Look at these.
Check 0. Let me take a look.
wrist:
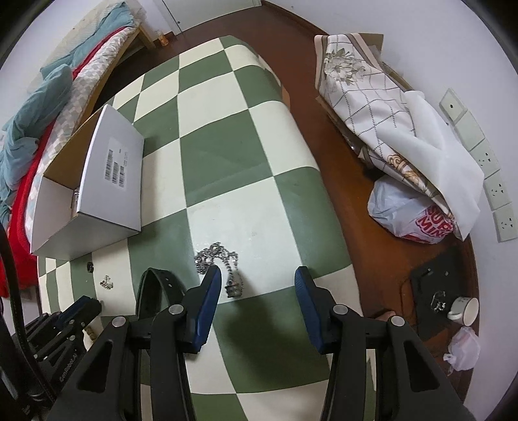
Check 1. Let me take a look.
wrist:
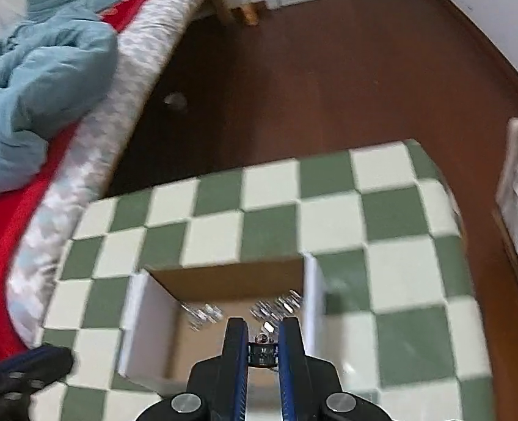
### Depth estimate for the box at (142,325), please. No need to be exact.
about 361 mm

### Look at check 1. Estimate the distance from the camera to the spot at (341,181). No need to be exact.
about 477 mm

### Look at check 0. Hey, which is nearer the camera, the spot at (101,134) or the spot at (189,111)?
the spot at (101,134)

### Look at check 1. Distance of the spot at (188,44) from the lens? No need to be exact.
about 2141 mm

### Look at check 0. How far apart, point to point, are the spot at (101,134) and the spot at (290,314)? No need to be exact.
about 211 mm

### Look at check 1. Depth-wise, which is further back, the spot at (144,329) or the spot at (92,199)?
the spot at (92,199)

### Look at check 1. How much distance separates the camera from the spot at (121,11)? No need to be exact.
about 1407 mm

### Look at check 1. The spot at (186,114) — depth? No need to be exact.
about 1579 mm

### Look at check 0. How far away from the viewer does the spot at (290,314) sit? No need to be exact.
about 124 mm

